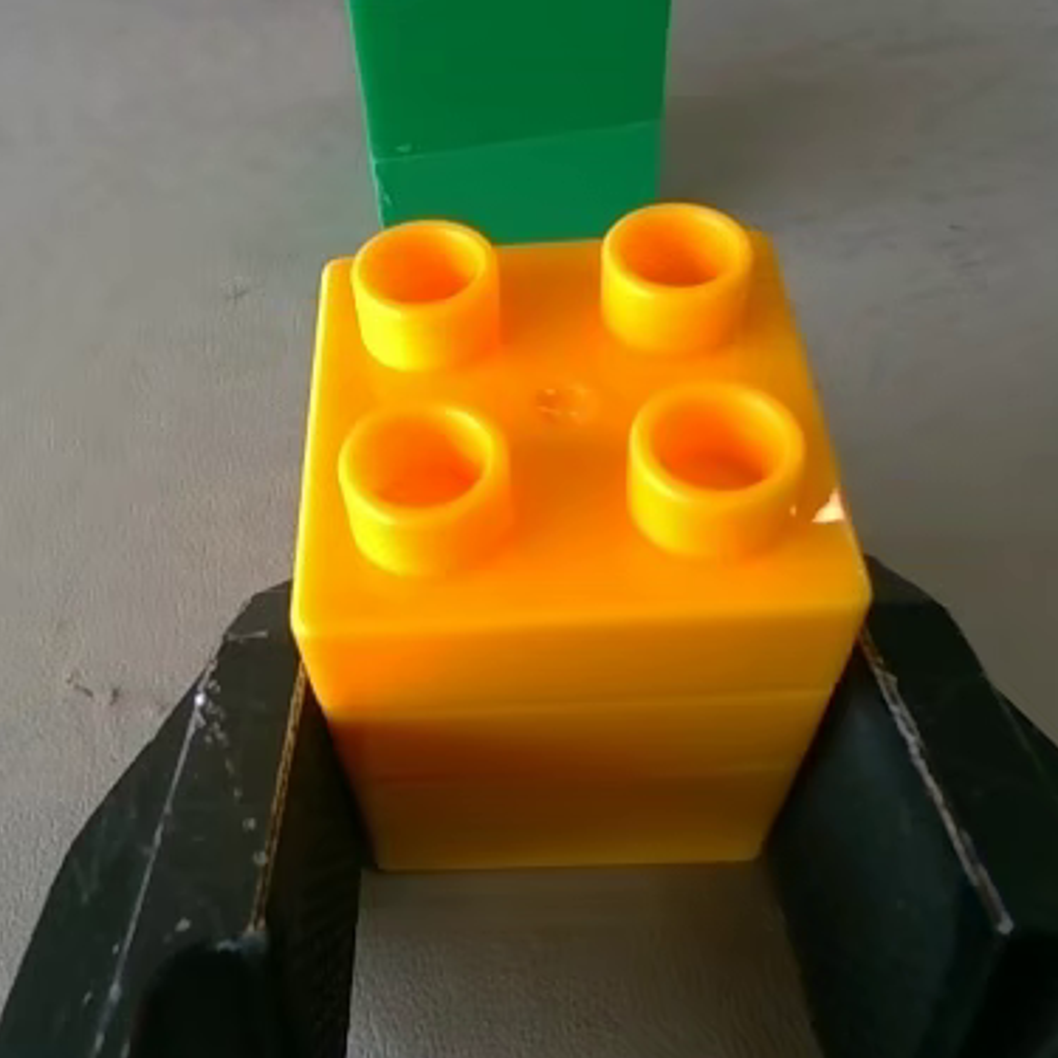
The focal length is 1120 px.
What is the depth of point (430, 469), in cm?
7.2
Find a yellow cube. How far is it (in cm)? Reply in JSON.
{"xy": [571, 557], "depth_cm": 6.9}
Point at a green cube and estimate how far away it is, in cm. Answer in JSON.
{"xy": [503, 35], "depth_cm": 11.4}
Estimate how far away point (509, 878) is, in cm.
9.0
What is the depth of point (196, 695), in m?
0.08
